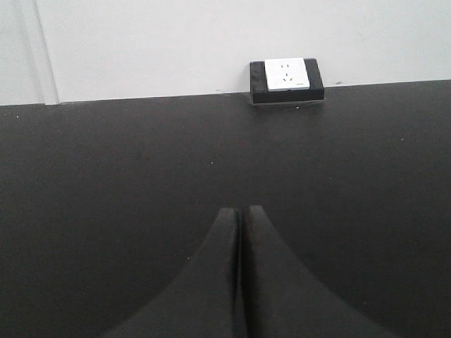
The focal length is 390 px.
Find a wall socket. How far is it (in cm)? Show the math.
Position in the image: (285, 73)
Edges: (265, 75), (306, 73)
Span in pixels = √((306 − 265)² + (75 − 73)²) = 41 px
True span ≈ 8.5 cm
Depth = focal length × true span / span in pixels = 390 × 8.5 / 41 = 80.9 cm
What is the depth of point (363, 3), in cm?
81.0
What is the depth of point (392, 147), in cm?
56.4
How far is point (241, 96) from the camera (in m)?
0.837
